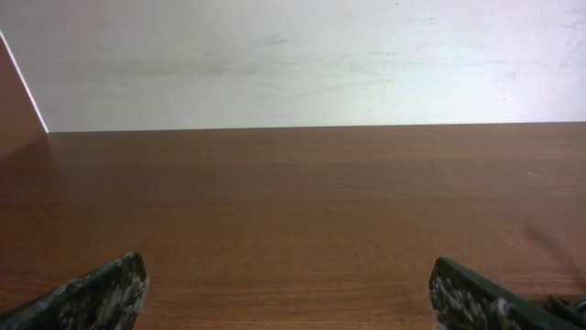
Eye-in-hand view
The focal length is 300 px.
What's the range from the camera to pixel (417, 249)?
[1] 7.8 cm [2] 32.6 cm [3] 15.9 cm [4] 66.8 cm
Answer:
2
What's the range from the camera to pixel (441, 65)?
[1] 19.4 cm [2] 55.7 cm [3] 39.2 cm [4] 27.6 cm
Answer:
2
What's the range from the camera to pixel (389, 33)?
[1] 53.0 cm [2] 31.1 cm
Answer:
1
